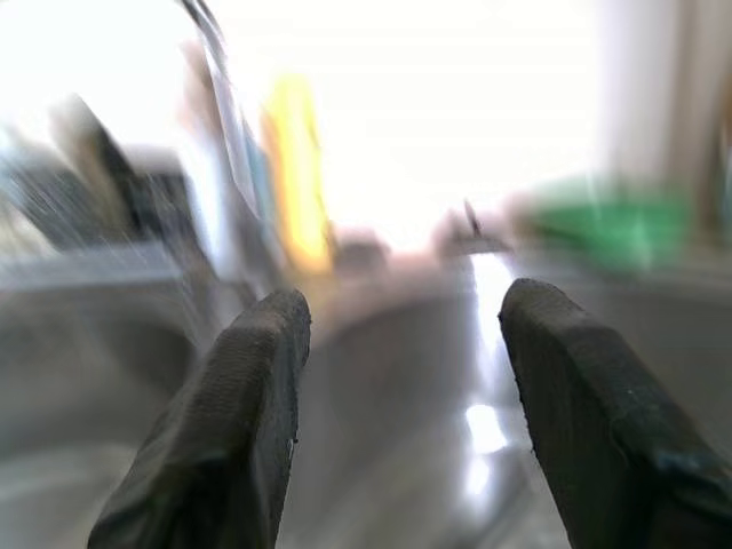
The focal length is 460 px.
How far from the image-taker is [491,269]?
1.422 ft

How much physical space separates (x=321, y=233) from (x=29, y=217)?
0.918ft

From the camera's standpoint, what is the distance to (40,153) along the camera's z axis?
1.464 feet

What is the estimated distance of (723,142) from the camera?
1.553 feet

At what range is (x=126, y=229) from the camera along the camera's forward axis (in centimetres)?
42.0

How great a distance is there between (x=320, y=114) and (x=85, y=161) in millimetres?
228

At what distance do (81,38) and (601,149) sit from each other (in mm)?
520

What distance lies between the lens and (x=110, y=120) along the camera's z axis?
45.0 cm

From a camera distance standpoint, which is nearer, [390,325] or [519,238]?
[390,325]

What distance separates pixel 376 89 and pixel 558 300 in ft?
1.34

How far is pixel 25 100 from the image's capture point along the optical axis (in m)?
0.45

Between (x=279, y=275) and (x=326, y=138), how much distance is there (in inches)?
5.90

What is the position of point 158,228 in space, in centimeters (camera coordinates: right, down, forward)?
(-19.1, -3.7, 42.3)

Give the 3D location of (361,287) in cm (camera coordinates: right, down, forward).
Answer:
(-0.4, 1.8, 43.4)

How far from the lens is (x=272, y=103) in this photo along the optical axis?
0.41 m

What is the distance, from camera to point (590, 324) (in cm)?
7.4

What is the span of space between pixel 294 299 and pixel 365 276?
35.5cm

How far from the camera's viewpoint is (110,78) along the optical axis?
0.44m

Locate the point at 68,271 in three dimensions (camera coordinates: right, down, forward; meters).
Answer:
(-0.282, 0.003, 0.435)
